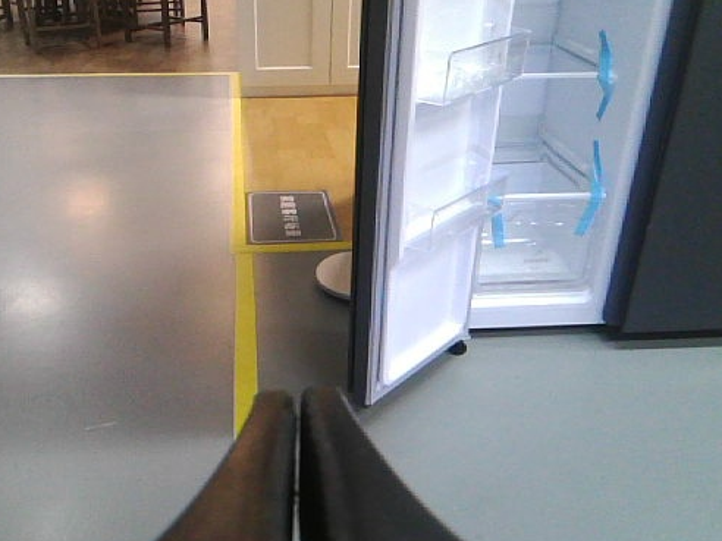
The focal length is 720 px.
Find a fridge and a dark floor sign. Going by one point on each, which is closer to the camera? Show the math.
Fridge: at (504, 236), depth ≈ 172.2 cm
Dark floor sign: at (281, 217), depth ≈ 244.9 cm
Depths: 172.2 < 244.9
Closer: fridge
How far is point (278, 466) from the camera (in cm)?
9.3
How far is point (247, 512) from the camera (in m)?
0.081
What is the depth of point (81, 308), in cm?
193.9
